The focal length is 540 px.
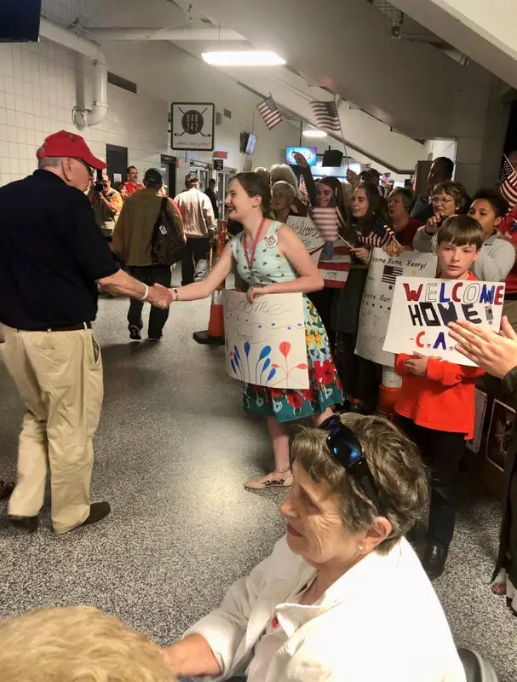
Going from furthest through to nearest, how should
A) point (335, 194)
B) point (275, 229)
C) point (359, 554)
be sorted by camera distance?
point (335, 194)
point (275, 229)
point (359, 554)

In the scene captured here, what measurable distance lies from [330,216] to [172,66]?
8.87 meters

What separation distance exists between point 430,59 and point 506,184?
3.54m

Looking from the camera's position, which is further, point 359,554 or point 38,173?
point 38,173

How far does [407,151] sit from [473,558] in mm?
11129

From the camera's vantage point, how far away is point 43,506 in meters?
2.63

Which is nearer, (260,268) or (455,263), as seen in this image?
(455,263)

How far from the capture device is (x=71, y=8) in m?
7.46

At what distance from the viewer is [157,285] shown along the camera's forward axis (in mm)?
2676

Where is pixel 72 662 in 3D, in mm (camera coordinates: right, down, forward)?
(-191, 331, 553)

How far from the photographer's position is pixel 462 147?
582 cm

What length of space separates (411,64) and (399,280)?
15.0ft

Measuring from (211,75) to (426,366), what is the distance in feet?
41.6

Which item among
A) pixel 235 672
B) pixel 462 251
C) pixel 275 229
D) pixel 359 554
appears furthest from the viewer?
pixel 275 229

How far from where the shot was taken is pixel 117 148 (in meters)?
9.04

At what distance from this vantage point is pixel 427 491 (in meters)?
1.02

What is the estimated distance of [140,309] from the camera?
546 centimetres

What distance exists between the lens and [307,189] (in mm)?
4684

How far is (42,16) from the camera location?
21.4 feet

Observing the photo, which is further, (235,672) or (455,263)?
(455,263)

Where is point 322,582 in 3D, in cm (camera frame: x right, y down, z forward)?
(13, 48, 106)

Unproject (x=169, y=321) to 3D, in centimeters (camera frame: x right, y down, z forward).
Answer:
(-110, -24, 668)

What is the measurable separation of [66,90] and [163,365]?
5009 millimetres
